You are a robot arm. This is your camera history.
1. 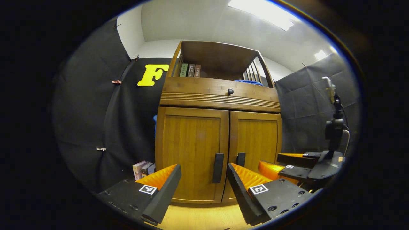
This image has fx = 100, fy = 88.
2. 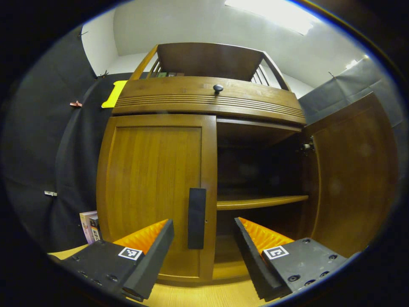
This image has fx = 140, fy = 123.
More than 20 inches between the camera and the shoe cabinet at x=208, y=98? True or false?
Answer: false
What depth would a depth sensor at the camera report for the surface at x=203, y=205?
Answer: 8.7 inches
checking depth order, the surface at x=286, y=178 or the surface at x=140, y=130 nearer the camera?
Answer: the surface at x=140, y=130
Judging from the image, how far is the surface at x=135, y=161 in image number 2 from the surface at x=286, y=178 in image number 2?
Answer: 18.3 inches
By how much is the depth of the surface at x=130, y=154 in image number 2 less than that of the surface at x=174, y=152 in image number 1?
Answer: 3.3 inches
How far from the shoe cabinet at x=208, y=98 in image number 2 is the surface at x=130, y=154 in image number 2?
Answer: 9.4 inches
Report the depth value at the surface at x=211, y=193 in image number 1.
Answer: 12.8 inches
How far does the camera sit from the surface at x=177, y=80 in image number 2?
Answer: 13.2 inches
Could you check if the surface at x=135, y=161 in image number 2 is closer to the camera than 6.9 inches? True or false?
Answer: false
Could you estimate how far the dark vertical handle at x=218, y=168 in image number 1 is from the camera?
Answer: 12.5 inches
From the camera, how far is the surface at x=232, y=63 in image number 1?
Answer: 30.0 inches
